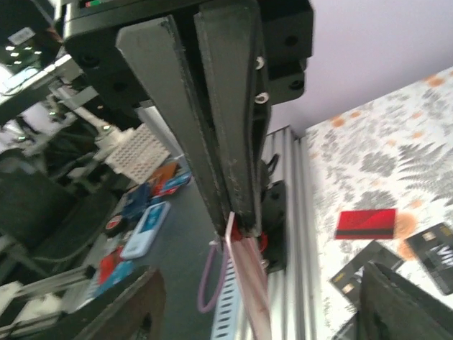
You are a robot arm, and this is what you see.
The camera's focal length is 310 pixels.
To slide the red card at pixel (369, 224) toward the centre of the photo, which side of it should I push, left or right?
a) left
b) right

b

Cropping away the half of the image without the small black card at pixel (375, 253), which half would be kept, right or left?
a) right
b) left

a

